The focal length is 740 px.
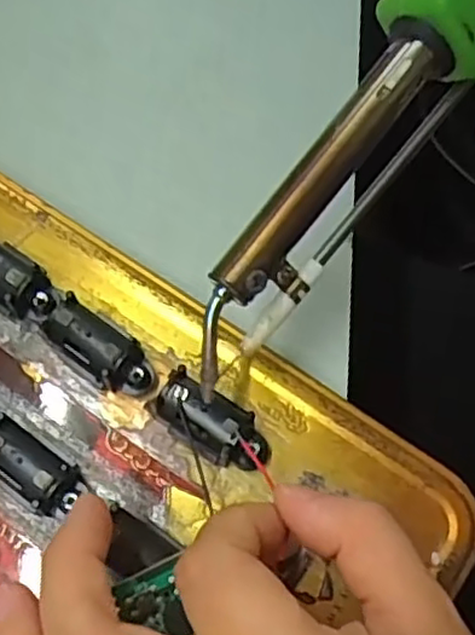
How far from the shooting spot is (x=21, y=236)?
23.6cm

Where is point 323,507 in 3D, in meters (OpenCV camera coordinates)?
(0.022, 0.048, 0.183)

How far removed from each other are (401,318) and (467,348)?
45 mm

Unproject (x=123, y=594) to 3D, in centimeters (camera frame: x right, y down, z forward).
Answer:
(-2.7, 6.7, 17.3)

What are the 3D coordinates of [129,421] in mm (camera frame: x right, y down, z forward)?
(-31, 30, 214)

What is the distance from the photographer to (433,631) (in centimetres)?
16.2

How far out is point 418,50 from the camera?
7.65 inches

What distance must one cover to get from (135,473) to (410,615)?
85 mm

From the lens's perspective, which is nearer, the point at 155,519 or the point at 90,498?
the point at 90,498

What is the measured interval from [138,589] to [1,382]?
0.08 meters

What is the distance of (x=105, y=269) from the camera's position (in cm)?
23.3

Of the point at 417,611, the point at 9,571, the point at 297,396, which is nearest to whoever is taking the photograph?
the point at 417,611

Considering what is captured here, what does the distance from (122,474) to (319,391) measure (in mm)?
63

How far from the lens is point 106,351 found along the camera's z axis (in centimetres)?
21.0

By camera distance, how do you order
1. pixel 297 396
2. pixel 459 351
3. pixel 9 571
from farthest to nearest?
pixel 459 351 > pixel 297 396 > pixel 9 571

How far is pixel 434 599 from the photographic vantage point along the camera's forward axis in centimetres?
16.8

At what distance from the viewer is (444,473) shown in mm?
212

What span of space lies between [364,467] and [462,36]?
11.5cm

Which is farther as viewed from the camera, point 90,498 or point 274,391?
point 274,391

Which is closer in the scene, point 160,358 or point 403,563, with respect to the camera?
point 403,563

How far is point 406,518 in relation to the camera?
0.21m

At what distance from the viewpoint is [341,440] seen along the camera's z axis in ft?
0.70

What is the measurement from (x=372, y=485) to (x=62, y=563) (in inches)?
3.68
